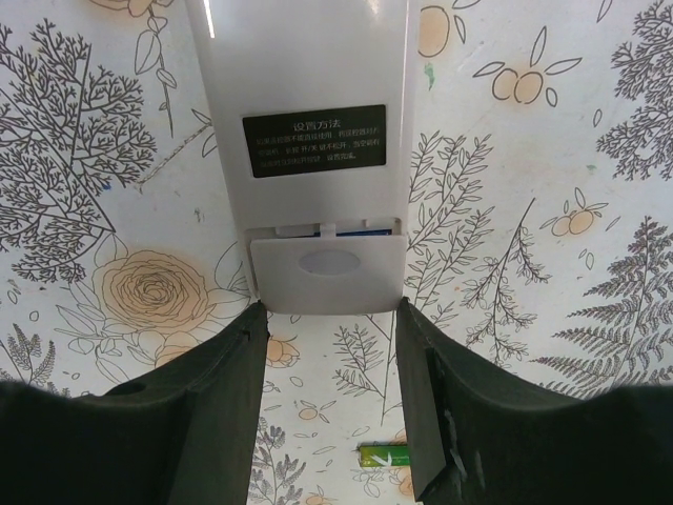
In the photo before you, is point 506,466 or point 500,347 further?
point 500,347

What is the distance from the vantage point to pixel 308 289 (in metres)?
0.141

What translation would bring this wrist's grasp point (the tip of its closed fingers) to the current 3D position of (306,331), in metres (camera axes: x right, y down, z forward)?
(-0.011, 0.012, 0.024)

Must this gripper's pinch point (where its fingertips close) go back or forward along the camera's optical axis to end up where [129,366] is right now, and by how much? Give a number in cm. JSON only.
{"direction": "forward", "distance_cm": 2.4}

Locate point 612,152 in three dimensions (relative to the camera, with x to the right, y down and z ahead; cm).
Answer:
(9.6, -3.6, 14.2)

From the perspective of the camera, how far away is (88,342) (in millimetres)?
163

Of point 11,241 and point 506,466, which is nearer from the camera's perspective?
point 506,466

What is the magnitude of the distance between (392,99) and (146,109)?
70 mm

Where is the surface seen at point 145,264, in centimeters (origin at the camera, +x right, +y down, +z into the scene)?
(-6.8, 0.3, 14.6)

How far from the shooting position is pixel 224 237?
0.472 feet

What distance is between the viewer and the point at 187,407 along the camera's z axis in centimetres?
6.5

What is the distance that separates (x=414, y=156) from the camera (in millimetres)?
135

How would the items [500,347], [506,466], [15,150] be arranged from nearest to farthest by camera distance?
[506,466], [15,150], [500,347]

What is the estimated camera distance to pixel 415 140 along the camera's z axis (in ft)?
0.433

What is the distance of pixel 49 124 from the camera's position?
0.117 m

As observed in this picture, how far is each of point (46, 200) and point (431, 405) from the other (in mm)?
129

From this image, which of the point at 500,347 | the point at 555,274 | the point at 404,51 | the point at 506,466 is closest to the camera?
the point at 506,466

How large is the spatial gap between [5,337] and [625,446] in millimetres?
196

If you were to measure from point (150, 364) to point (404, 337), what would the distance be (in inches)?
4.45

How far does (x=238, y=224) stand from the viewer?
0.412 ft

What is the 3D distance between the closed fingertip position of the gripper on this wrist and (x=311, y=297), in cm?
1.1

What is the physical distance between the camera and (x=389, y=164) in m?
0.115

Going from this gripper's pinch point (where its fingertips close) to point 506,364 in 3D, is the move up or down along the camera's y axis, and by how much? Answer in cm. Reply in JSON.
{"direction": "down", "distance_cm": 3.3}

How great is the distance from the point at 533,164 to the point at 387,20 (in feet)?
0.250

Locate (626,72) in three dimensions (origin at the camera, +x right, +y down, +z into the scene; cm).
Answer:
(9.0, -5.8, 12.7)

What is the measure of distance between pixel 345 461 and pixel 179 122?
0.652ft

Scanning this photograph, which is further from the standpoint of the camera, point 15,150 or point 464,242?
point 464,242
